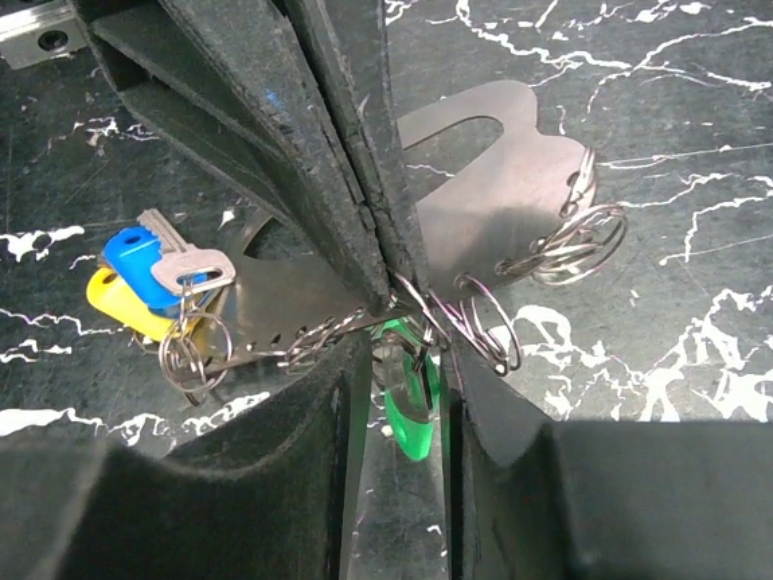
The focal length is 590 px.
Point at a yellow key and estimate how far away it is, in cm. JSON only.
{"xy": [112, 299], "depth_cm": 19.1}
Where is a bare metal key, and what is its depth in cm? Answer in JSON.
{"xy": [187, 260], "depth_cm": 19.0}
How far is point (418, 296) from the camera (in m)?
0.127
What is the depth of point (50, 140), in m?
0.222
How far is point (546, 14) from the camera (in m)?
0.251
